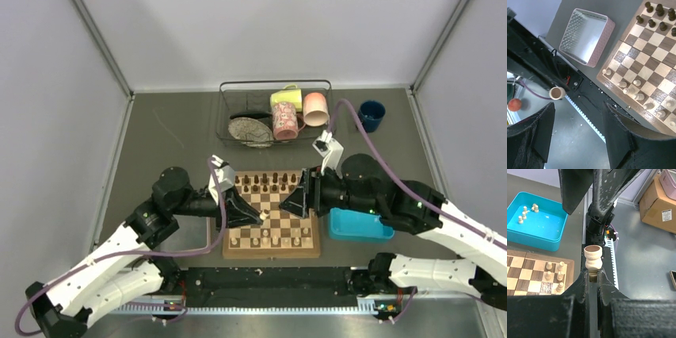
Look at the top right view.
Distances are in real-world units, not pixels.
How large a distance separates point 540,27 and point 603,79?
49.0 cm

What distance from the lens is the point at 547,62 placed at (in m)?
0.216

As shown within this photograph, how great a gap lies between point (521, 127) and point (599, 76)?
1.313ft

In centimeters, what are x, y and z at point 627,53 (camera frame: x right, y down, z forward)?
(10.6, -8.9, 41.3)

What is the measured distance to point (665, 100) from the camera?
0.351 m

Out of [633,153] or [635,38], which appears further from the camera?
[635,38]

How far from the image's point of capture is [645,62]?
38.3cm

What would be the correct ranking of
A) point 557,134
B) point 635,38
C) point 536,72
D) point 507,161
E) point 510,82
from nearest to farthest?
point 507,161, point 536,72, point 635,38, point 557,134, point 510,82

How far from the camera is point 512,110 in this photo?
2.438 feet

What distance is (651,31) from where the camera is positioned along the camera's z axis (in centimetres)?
38.1

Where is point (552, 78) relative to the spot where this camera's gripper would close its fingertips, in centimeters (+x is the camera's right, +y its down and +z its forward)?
(-4.3, -3.1, 4.8)

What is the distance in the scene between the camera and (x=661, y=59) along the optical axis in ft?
1.185

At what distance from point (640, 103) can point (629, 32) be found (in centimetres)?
20.7

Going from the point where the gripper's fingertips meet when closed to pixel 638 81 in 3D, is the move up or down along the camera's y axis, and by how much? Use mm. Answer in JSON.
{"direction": "up", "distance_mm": 30}

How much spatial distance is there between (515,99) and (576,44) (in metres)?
0.486

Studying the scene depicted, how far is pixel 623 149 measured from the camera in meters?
0.078

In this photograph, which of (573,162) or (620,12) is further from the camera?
(573,162)

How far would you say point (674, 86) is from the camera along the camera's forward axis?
0.341 metres

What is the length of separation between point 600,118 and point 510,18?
389 millimetres

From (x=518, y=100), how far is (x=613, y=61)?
0.607 m

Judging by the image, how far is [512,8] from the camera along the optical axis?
1.905 feet

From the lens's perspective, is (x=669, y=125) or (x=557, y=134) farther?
(x=557, y=134)

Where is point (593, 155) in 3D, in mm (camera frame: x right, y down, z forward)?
(5, 249, 480)

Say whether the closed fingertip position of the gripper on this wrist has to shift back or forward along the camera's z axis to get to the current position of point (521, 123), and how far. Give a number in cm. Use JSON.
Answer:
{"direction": "back", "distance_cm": 6.5}

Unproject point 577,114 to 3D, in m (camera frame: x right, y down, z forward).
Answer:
(-0.053, 0.117, 0.533)

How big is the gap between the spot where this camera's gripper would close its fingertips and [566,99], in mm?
442

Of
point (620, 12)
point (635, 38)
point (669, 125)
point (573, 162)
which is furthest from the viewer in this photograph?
point (573, 162)
